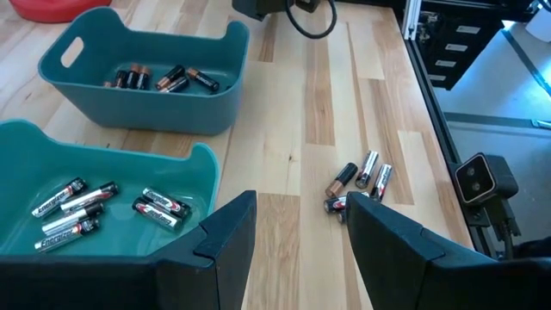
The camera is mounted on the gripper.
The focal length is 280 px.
Tell me how much farther the gripper must advance to line up with the black-and-copper battery at pixel (108, 189).
a: 158 mm b: 50 mm c: 89 mm d: 283 mm
=> a
Along the tool's pointing axis, how far past the tip is the silver battery at pixel (385, 172)?
a: 419 mm b: 95 mm c: 878 mm d: 200 mm
=> d
How far across, left or right, is the copper-topped dark battery at pixel (349, 171) from the jaws?
a: right 70 mm b: left 70 mm
=> a
